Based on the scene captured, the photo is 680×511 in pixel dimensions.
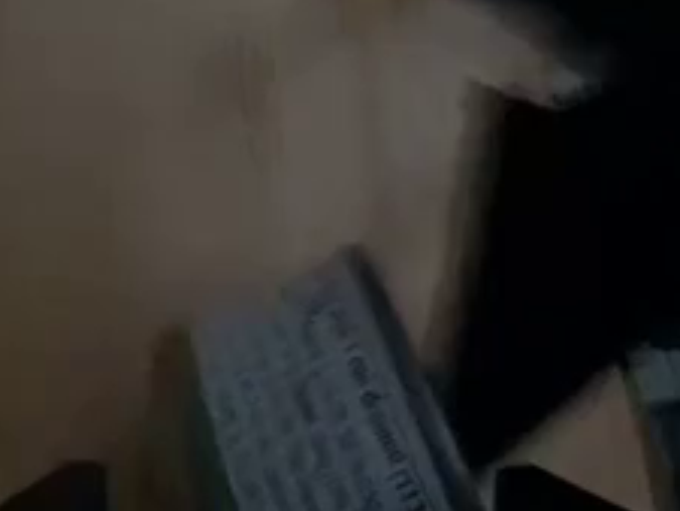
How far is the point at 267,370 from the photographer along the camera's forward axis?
0.129 meters

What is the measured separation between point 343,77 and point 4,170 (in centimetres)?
14.3

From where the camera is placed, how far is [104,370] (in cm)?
16.6

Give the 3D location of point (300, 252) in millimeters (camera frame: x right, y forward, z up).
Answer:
(-10, 235, 0)

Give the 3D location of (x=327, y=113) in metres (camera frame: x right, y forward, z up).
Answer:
(-0.004, 0.273, 0.038)

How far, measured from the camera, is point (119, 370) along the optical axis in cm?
16.9

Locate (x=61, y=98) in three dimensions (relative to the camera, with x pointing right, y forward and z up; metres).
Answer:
(-0.053, 0.183, 0.030)

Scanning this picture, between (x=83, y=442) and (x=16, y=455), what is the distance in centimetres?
1.4

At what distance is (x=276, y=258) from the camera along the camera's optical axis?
22.5 centimetres

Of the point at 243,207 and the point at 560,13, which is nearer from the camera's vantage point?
the point at 560,13

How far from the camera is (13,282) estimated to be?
156 millimetres

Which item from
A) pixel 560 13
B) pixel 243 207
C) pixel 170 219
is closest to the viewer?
pixel 560 13

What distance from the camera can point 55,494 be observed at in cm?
9.1

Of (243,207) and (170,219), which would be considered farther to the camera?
(243,207)

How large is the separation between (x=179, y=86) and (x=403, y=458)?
0.124 metres

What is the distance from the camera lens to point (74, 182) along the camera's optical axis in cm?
17.7

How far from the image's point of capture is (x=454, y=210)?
322mm

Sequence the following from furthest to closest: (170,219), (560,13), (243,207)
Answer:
(243,207) → (170,219) → (560,13)

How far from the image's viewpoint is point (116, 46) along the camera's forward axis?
203 millimetres

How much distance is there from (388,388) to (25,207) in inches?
3.03

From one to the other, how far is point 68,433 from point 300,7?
165mm

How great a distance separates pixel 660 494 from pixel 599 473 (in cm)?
6.5
